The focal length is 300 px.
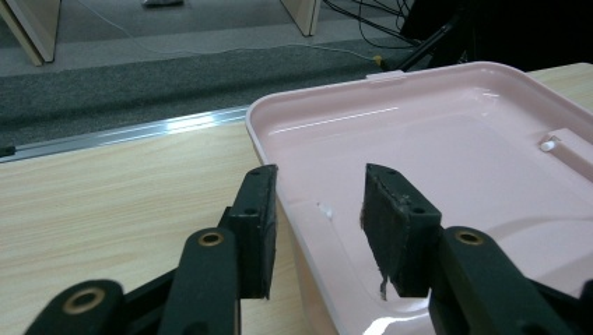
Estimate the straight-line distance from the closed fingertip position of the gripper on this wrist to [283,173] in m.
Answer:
0.06

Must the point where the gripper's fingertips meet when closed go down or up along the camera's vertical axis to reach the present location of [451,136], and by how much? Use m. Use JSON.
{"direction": "up", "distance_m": 0.029}

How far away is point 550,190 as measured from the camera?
182 millimetres

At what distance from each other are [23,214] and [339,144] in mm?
245

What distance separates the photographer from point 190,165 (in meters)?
0.28

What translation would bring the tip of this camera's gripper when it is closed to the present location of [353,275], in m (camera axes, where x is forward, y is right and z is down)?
(0.019, 0.015, 0.040)

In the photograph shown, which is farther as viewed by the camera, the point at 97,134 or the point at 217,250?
the point at 97,134

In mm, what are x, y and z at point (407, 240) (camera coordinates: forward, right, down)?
(72, 27, 17)

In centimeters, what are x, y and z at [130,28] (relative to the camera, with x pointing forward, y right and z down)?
(147.7, -81.2, -68.5)

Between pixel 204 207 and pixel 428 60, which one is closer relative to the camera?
pixel 204 207

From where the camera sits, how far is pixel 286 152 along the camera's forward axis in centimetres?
18.6

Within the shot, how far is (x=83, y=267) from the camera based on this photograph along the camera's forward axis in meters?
0.21

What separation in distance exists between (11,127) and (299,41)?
1239 mm

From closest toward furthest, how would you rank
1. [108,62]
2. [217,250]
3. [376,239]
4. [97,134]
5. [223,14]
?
[217,250] → [376,239] → [97,134] → [108,62] → [223,14]

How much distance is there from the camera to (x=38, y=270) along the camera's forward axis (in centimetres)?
20.9

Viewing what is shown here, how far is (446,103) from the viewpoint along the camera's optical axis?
22.8cm

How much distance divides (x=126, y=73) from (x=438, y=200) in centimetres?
143.0

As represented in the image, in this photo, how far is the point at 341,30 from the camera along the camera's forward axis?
5.325ft

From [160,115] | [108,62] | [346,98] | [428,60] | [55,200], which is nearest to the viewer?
[346,98]

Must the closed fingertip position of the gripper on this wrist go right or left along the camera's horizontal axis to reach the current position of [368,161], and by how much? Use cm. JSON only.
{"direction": "right", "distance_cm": 3.5}

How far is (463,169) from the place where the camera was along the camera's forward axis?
7.43 inches

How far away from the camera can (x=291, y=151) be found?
0.19 meters

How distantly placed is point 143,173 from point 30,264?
98 mm

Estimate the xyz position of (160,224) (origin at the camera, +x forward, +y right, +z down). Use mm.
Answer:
(239, -108, 44)

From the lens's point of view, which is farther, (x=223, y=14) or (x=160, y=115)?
(x=223, y=14)

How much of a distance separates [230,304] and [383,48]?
1.71 meters

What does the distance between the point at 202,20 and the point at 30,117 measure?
902mm
